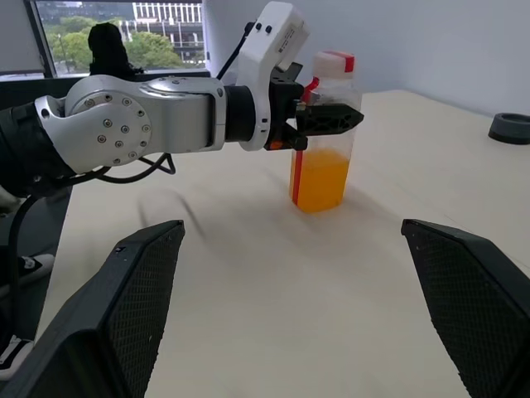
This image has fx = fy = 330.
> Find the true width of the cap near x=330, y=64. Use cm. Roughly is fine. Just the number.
2
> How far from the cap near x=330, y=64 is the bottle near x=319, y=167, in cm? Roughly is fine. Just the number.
10
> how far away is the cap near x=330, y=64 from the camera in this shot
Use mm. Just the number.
287
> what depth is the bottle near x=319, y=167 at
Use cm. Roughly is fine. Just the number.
34
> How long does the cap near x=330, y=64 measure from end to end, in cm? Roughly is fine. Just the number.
4
